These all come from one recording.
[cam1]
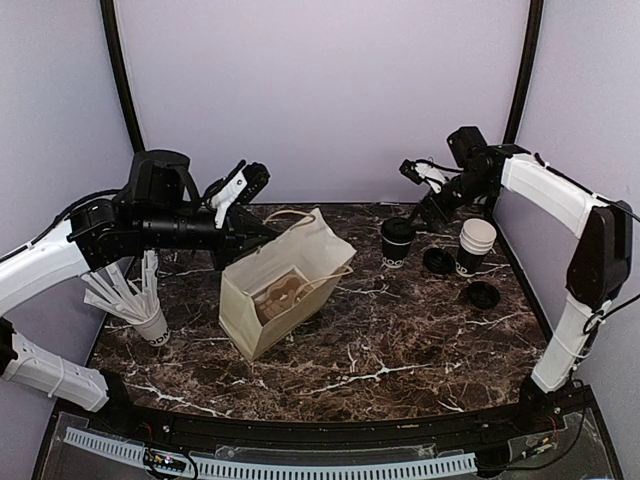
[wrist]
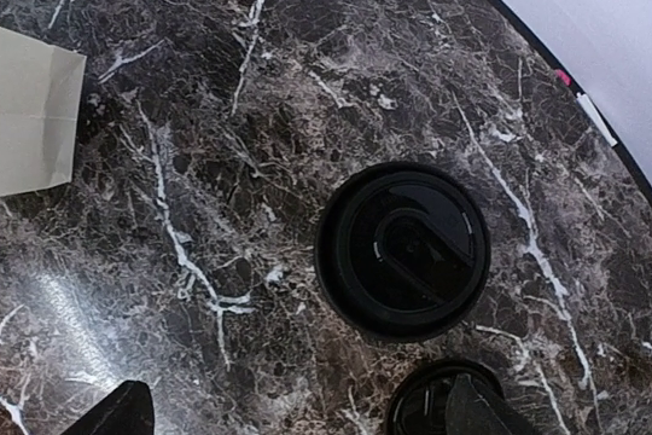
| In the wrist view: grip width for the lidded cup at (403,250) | 8 cm. |
